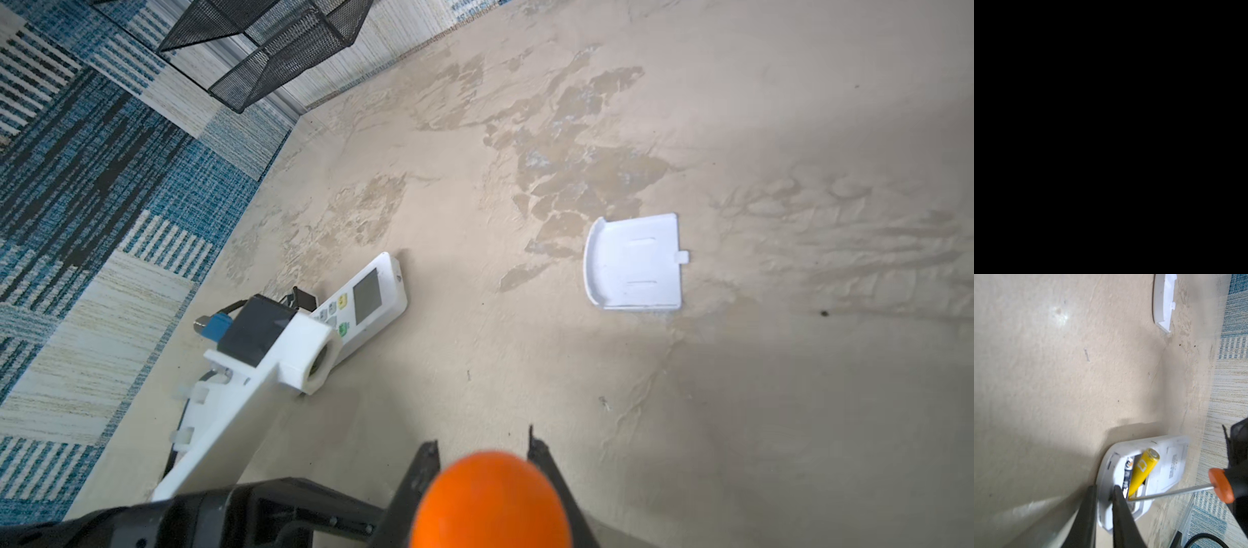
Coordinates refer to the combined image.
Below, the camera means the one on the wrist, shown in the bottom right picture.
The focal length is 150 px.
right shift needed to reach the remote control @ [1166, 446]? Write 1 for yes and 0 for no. 1
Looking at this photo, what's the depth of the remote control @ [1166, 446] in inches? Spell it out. Five inches.
